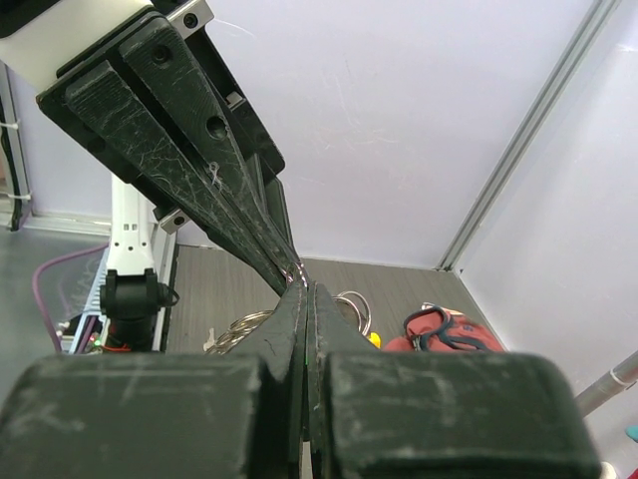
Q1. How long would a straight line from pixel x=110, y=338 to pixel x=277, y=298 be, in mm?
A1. I get 312mm.

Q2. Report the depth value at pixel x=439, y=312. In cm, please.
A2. About 77cm from the camera.

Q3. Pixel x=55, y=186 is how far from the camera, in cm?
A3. It's roughly 77cm from the lens.

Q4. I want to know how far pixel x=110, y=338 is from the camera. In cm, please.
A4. 60cm from the camera.

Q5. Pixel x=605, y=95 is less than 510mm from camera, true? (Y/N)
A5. N

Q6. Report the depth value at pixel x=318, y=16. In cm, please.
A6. 68cm from the camera.

